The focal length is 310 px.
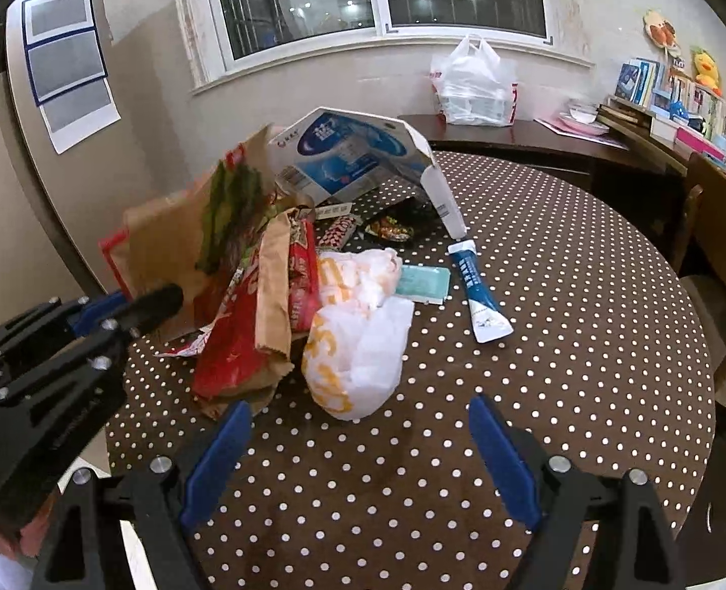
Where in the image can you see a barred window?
(381,5)

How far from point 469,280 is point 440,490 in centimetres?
13.4

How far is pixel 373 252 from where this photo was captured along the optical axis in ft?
0.629

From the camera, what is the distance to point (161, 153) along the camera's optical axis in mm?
1159

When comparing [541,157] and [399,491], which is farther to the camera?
[541,157]

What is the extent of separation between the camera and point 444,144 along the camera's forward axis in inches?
27.70

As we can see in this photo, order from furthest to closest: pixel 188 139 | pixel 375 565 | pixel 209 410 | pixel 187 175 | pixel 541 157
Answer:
pixel 187 175 > pixel 188 139 > pixel 541 157 > pixel 209 410 > pixel 375 565

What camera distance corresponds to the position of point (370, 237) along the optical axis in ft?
0.875

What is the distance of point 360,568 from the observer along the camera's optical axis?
0.094 m

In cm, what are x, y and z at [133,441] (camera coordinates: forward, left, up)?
(14.7, 15.3, -9.5)

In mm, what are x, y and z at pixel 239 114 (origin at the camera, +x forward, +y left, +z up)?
(1055, 503, 757)

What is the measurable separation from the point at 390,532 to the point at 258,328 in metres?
0.108

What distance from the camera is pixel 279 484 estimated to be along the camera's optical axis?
128 millimetres

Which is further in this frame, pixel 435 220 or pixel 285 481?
pixel 435 220

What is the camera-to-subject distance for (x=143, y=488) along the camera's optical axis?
50 millimetres

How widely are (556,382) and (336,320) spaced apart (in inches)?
5.04

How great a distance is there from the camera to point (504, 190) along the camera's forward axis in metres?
0.321

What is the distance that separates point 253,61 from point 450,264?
1321 mm

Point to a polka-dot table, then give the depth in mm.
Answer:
(582,362), 152 mm
